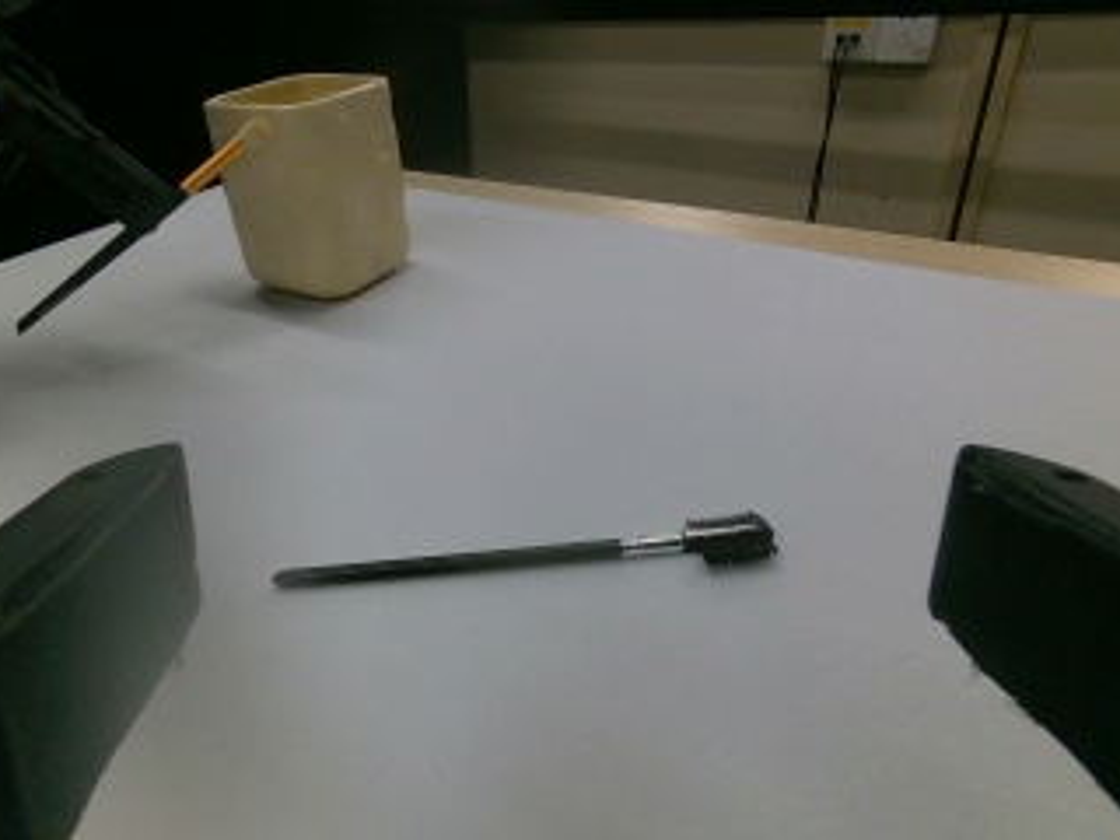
If a curtain were drawn across the photo starting from the left edge, would the cup be hidden before the centre is?
Answer:
yes
After exchanging the two side halves of this picture, would the left half contain the cup?
Answer:
no
